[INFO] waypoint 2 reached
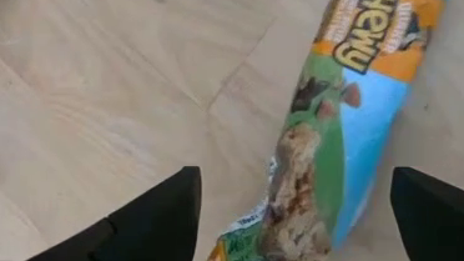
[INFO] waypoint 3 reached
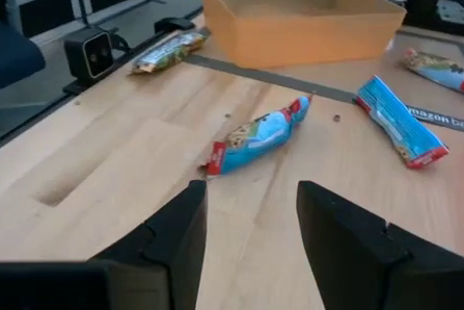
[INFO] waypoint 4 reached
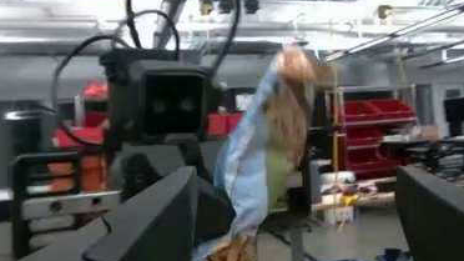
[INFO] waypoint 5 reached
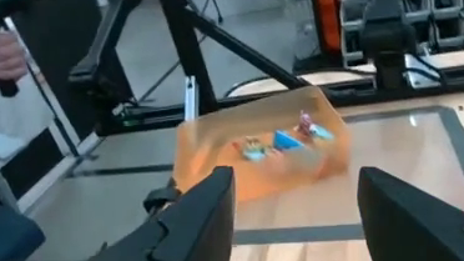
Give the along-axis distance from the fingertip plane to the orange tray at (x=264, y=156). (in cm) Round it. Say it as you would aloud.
thirty-nine centimetres
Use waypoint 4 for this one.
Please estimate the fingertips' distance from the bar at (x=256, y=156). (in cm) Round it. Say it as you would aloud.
seven centimetres
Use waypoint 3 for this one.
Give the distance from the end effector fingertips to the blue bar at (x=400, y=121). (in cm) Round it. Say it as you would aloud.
twenty-eight centimetres
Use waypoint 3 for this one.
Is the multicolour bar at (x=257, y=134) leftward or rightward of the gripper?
right
